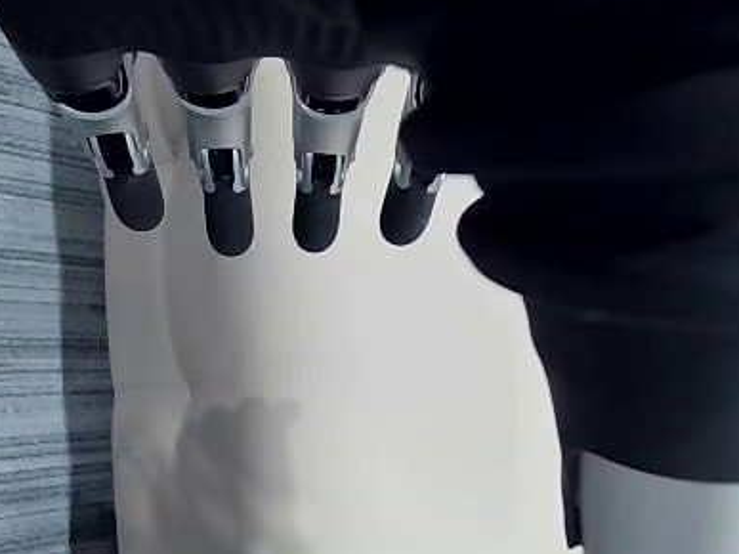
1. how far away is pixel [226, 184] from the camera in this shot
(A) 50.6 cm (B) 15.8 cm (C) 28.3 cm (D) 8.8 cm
B
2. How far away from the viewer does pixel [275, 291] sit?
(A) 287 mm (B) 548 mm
A
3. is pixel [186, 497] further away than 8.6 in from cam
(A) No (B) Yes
B
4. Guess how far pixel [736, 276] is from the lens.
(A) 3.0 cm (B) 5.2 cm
B
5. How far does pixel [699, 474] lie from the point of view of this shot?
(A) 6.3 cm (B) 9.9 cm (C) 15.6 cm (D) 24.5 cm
A
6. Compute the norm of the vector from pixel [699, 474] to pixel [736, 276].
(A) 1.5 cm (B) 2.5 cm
B
